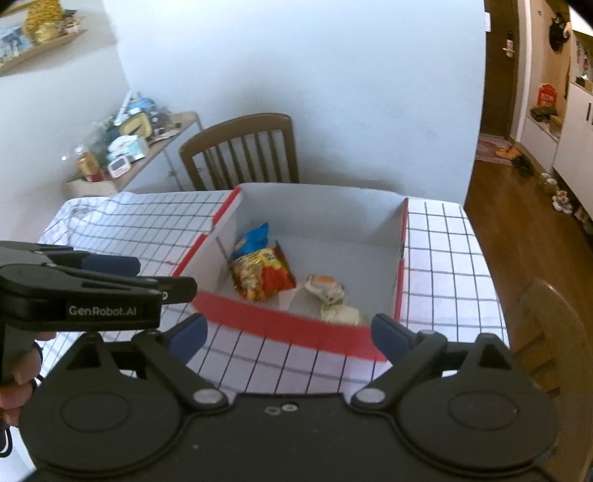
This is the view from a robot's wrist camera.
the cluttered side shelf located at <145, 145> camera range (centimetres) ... 90.7
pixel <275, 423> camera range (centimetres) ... 4.9
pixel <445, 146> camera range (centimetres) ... 99.9
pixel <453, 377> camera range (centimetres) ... 5.7
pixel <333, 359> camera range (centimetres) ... 33.1
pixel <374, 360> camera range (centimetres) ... 31.6
